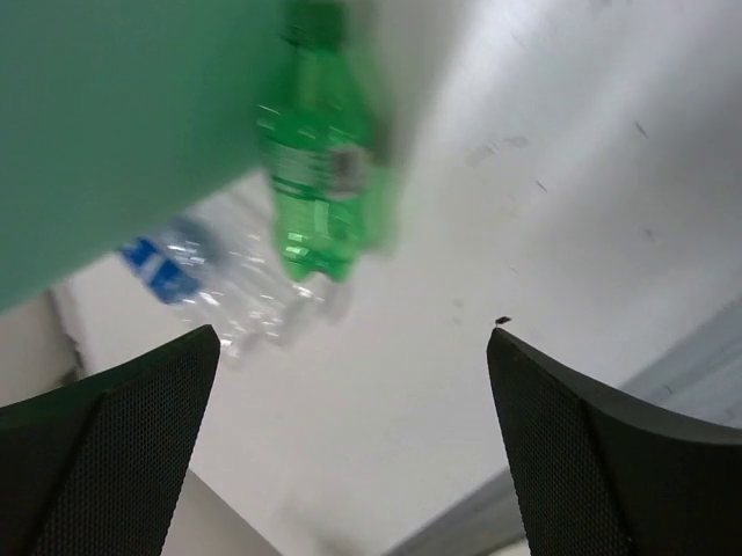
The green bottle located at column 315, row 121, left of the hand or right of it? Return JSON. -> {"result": "left"}
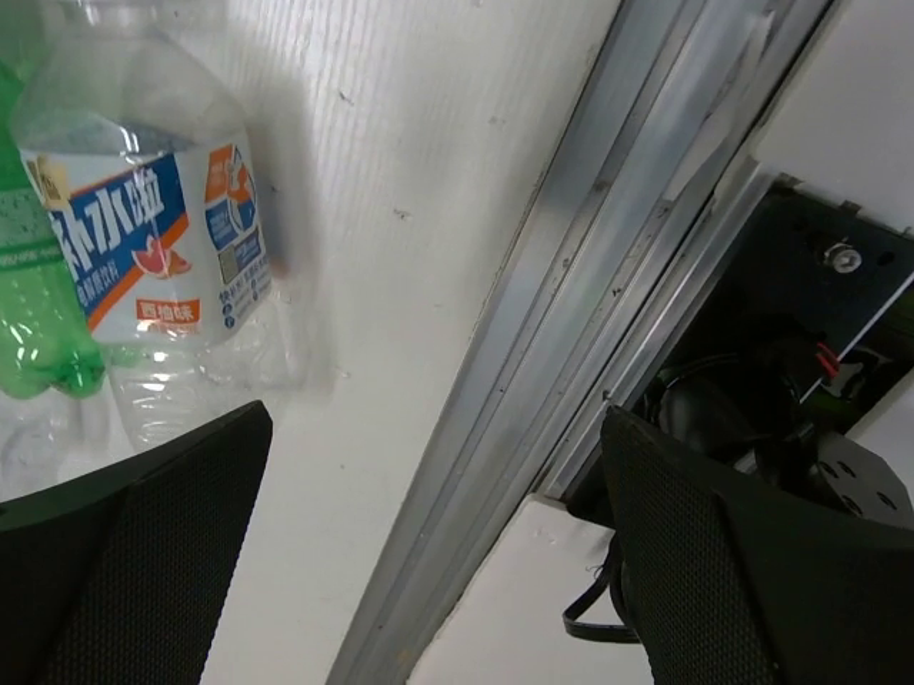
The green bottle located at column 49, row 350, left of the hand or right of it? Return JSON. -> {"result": "left"}
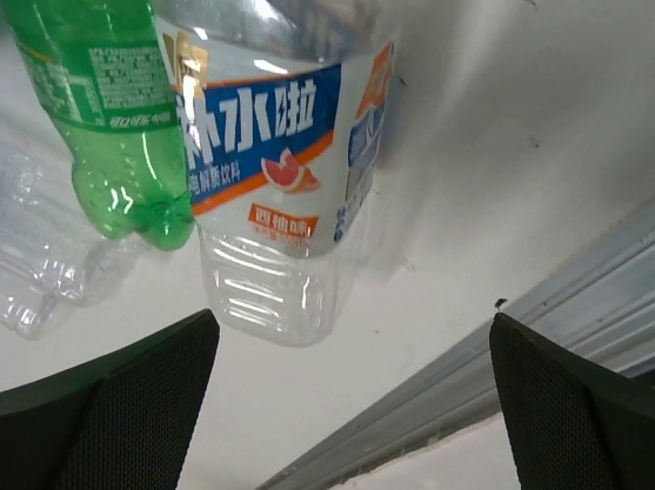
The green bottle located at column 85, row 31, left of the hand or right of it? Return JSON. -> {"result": "left"}
